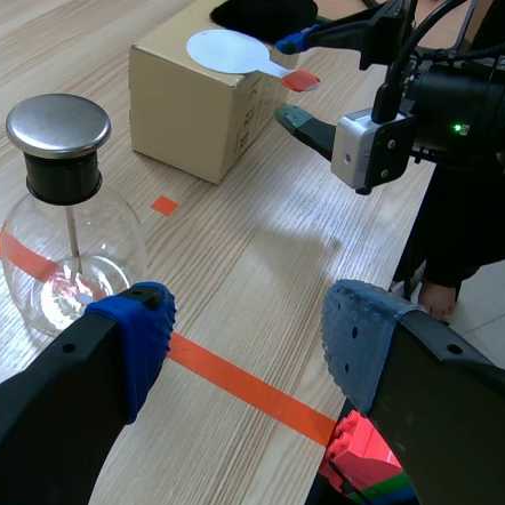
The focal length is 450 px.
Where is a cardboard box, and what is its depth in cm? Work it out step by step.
Location: (198, 117)
Endpoints: (148, 35), (239, 157)
Apparent size = √((239 - 148)² + (157 - 35)²) = 152 px
Physical size ≈ 13.0 cm
Distance from the camera = focal length · physical size / apparent size = 450 · 13.0 / 152 = 38.5 cm
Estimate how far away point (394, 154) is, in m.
0.292
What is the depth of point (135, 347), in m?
0.112
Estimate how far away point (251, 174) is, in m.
0.438
